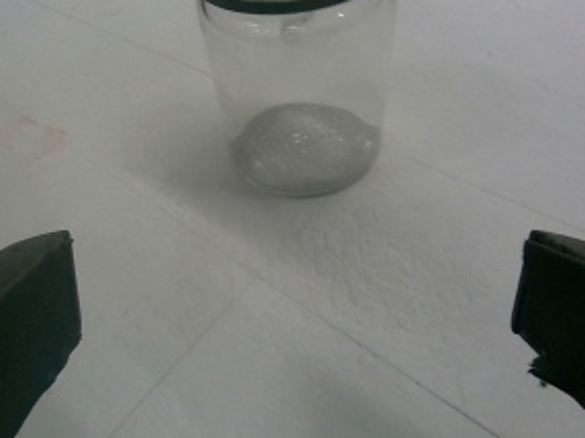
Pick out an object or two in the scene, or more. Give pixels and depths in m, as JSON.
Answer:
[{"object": "jar", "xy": [296, 88], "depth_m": 0.168}]

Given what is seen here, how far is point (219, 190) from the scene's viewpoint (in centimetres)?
21.2

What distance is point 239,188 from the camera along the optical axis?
21.2 cm

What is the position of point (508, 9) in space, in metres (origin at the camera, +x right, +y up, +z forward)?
(0.136, 0.133, 0.292)

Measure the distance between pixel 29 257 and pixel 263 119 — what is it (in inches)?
4.87

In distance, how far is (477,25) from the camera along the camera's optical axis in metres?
0.284

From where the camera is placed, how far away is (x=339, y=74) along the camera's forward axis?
0.169m

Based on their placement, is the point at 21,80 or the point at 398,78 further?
the point at 21,80

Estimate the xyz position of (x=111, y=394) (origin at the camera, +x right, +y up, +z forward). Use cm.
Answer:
(-6.6, -6.4, 15.5)

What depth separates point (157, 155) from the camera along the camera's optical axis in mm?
230

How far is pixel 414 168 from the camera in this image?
213 millimetres

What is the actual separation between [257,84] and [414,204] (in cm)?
8.6

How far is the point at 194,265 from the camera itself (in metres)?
0.187

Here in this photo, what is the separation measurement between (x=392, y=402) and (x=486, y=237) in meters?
0.079

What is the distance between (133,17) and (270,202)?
22.0 cm

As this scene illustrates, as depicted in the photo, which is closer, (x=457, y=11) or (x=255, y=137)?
(x=255, y=137)

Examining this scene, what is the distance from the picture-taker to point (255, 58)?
15.7 centimetres

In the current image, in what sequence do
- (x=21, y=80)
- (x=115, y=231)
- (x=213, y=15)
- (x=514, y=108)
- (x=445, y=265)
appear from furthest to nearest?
(x=21, y=80)
(x=514, y=108)
(x=115, y=231)
(x=445, y=265)
(x=213, y=15)
